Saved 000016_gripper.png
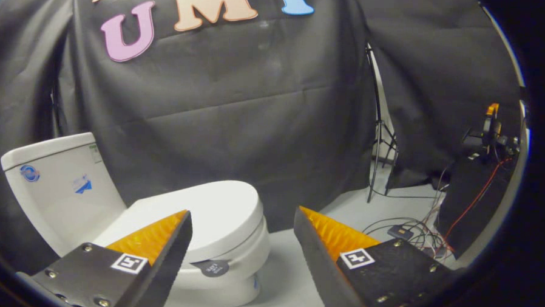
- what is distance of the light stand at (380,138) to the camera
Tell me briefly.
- It's about 39.0 in away.
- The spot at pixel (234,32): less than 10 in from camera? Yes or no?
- No
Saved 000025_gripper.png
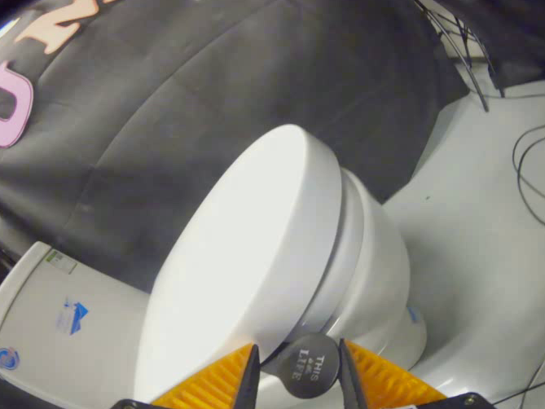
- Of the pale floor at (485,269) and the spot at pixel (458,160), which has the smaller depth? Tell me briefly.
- The pale floor at (485,269) is closer.
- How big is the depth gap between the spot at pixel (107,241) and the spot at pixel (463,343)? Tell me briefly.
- Estimated 15.6 in.
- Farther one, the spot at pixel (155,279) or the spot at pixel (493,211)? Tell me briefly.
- The farther one is the spot at pixel (155,279).
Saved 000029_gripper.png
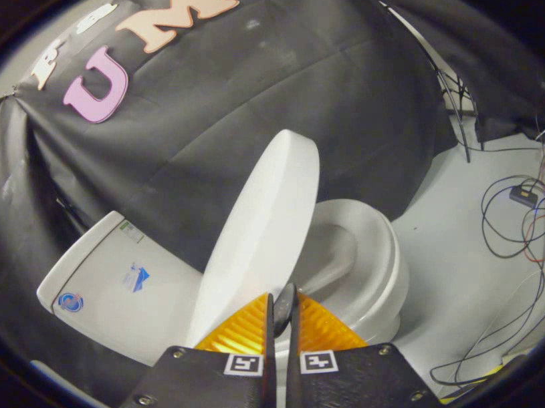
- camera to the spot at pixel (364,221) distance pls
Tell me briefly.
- 12.3 in or so.
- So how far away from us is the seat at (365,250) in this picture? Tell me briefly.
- 10.9 in or so.
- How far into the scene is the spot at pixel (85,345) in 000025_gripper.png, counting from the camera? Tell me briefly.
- 11.5 in, roughly.
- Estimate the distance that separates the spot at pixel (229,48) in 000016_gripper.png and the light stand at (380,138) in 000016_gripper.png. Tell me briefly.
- Roughly 36.3 in.
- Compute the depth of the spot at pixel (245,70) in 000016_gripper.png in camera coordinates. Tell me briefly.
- 28.4 in, roughly.
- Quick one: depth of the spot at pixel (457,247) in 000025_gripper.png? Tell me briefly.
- Its depth is about 19.8 in.
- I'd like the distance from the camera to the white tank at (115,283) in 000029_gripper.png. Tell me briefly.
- It's 12.5 in away.
